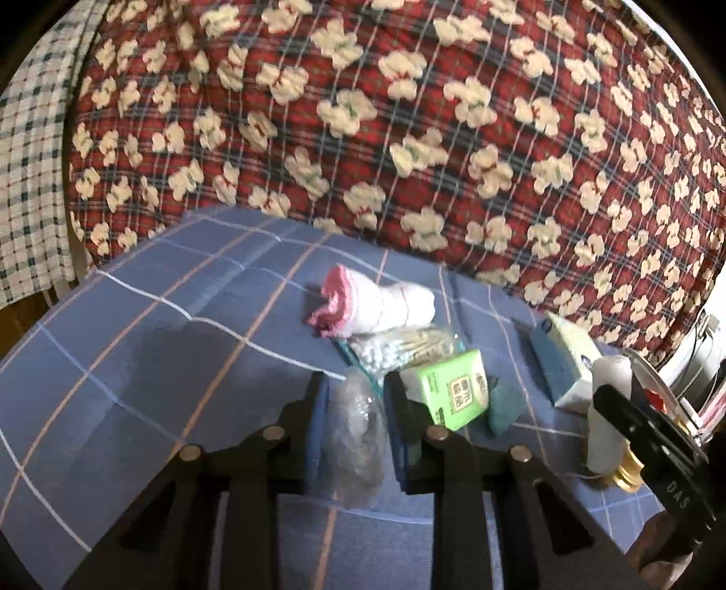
Give the depth of the point at (431, 276) relative to the camera. Reply in plain English. Answer: 38.3 centimeters from the camera.
How far from the point at (476, 278) is the point at (431, 276)? Reply in plain English. Answer: They're about 10.2 centimeters apart.
Give the depth of the point at (476, 278) relative to the camera. Reply in plain English. Answer: Around 42.7 centimeters.
So how far away from us is the point at (311, 271) in this picture? Reply in plain English. Answer: 29.4 centimeters from the camera.
Need to know the nearer one: the point at (336, 273) or the point at (393, 270). Reply in plain English. Answer: The point at (336, 273).
